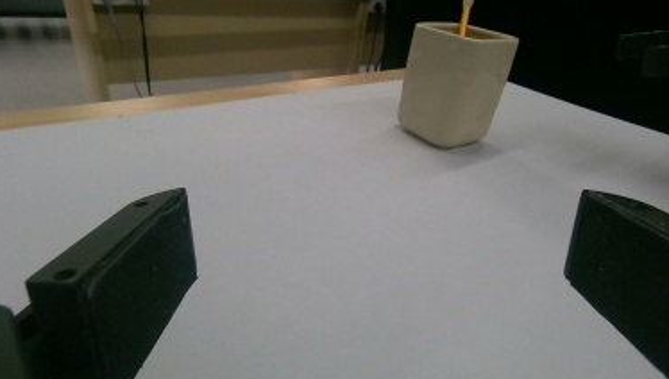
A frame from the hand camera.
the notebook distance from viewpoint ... No notebook visible
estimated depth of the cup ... 14.2in
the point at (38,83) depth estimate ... 90.6in
